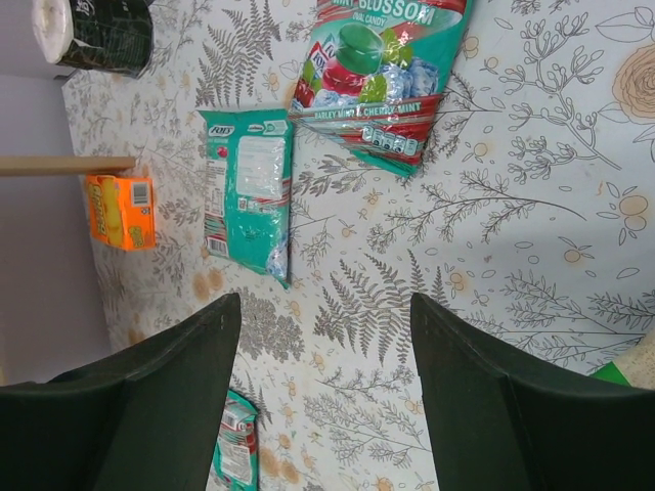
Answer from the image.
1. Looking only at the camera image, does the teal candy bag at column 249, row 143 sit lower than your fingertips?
No.
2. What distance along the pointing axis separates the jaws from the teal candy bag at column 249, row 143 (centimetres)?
25.2 centimetres along the approach axis.
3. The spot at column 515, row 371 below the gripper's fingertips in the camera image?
Yes.
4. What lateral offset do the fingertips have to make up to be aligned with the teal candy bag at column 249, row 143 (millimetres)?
Close to 77 millimetres to the left.
